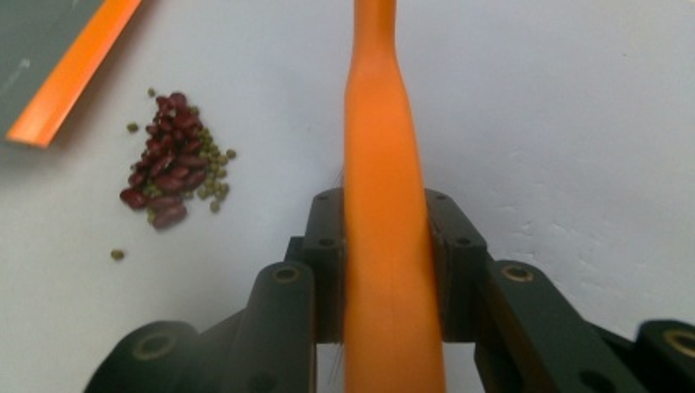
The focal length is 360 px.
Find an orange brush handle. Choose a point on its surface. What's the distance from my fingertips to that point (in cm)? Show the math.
Where the fingertips would meet: pixel (375, 216), depth ≈ 11.2 cm
Orange brush handle: pixel (394, 364), depth ≈ 7.0 cm
Ahead = object depth - fingertip depth = 7.0 - 11.2 = -4.2 cm
Right of the fingertips ≈ 0.1 cm
Down from the fingertips ≈ 2.7 cm
Straight-line distance = √(ahead² + right² + down²) = √((-4.2)² + 0.1² + 2.7²) = 5.0 cm
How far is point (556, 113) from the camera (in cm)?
20.0
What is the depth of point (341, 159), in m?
0.186
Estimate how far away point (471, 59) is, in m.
0.224
